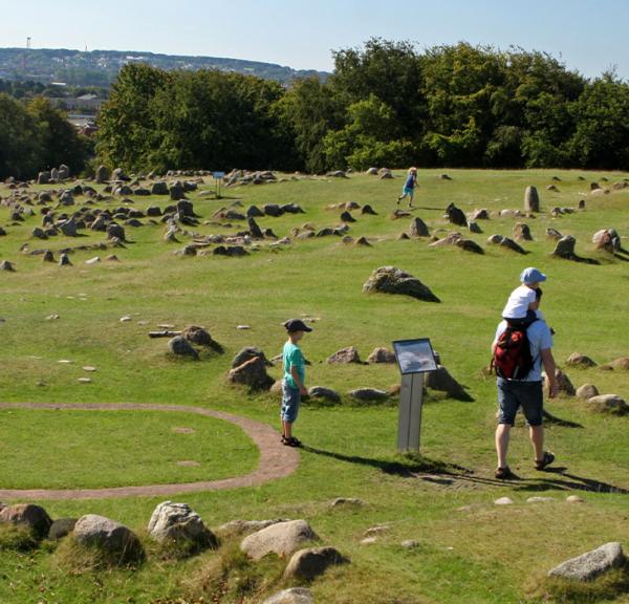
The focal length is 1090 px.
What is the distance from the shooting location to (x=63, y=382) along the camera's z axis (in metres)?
21.8

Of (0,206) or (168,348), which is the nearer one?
(168,348)

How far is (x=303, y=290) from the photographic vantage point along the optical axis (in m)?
33.4

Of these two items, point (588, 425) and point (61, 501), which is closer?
point (61, 501)

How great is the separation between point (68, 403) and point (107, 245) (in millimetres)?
23330

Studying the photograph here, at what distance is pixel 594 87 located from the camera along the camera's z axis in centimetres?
7400

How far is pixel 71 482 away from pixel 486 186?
143 feet

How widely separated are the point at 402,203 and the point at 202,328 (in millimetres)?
27965

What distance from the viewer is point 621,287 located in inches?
1352

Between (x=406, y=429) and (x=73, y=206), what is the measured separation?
42.8 m

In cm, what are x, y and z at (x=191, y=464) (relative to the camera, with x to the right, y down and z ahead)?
(-187, 246, 1662)

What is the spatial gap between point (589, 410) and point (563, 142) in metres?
56.2

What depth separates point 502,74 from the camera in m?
79.3

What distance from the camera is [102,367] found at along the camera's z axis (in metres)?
23.2

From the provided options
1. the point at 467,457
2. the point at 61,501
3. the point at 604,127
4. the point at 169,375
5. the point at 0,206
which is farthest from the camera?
the point at 604,127

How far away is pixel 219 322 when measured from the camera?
26609mm

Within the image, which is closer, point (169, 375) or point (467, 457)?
point (467, 457)

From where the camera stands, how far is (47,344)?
24.9m

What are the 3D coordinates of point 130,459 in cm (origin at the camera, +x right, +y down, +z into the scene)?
(-281, 241, 1667)

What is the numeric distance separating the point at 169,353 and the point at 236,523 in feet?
39.7

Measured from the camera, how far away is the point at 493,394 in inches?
839

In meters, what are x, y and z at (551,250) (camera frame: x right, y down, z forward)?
(8.46, -1.85, 38.94)

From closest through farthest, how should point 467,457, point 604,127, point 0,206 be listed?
point 467,457 < point 0,206 < point 604,127
